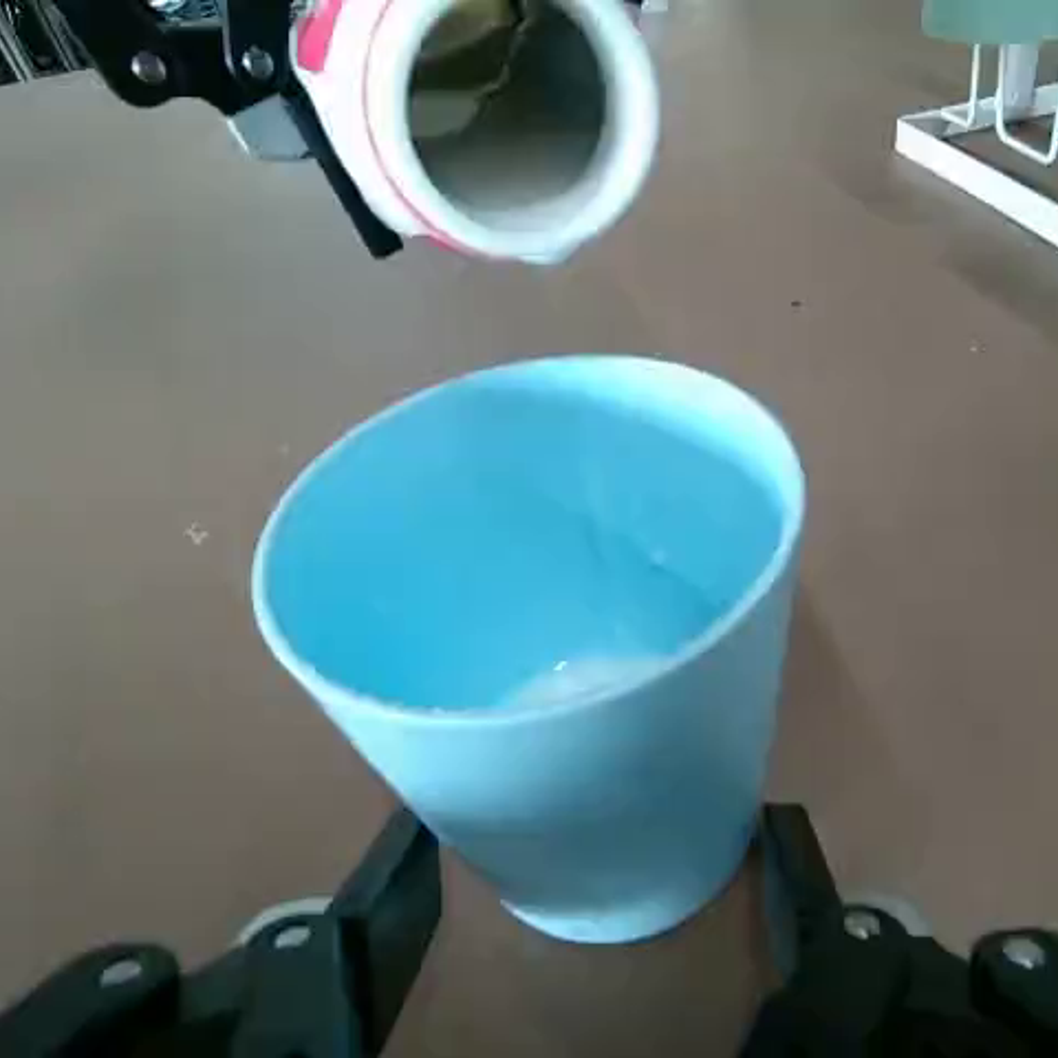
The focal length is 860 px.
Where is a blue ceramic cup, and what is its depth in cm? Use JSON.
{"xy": [525, 583], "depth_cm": 16.6}
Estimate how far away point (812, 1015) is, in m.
0.082
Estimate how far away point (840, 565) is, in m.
0.218
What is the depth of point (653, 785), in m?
0.111
